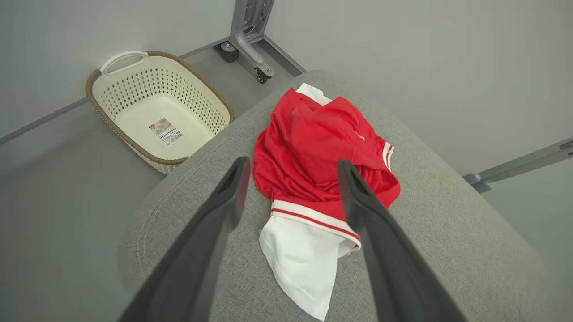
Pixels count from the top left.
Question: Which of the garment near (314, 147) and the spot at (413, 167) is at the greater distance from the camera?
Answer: the spot at (413, 167)

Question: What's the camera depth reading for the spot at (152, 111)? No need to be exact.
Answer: 632 mm

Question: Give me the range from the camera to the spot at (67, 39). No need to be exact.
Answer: 379 mm

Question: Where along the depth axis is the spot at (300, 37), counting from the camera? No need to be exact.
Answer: 764 mm

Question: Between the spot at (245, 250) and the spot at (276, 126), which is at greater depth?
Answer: the spot at (276, 126)

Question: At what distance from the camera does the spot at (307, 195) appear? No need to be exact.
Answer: 262 mm

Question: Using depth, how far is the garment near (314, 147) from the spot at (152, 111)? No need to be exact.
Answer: 576 mm

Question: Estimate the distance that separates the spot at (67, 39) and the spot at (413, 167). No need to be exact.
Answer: 676 mm

